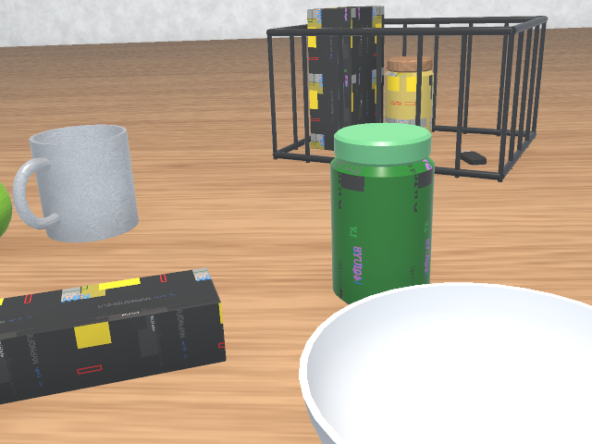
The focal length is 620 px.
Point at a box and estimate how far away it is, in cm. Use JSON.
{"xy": [353, 71], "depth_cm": 77.1}
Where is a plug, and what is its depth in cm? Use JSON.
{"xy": [473, 158], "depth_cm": 72.3}
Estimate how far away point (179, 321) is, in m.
0.34
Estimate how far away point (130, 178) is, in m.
0.56
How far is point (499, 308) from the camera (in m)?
0.31
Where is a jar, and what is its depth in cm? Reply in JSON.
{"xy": [380, 209], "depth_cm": 37.0}
